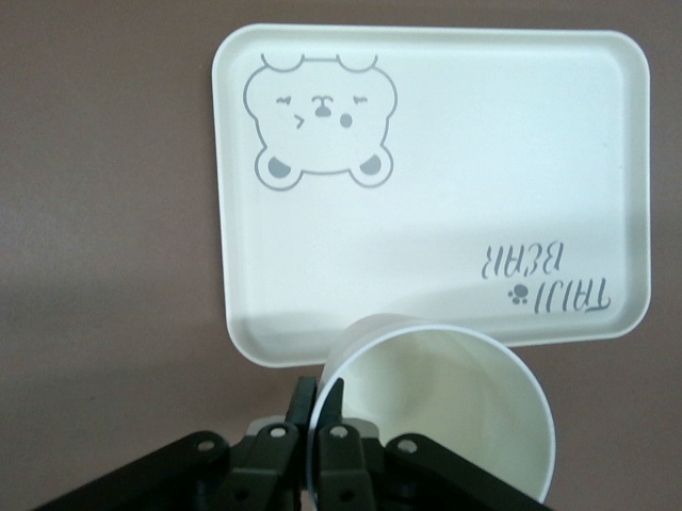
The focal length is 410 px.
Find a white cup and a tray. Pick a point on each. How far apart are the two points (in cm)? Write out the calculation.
White cup: pixel (443, 382), depth ≈ 19.8 cm
Tray: pixel (437, 175), depth ≈ 29.0 cm
Gap in the image plane ≈ 12.0 cm
Depth gap = 29.0 - 19.8 = 9.2 cm
Distance = √(gap in the image plane² + depth gap²) = √(12.0² + 9.2²) = 15.1 cm
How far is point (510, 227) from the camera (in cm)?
29.8
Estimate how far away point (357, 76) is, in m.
0.278
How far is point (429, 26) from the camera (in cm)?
28.6
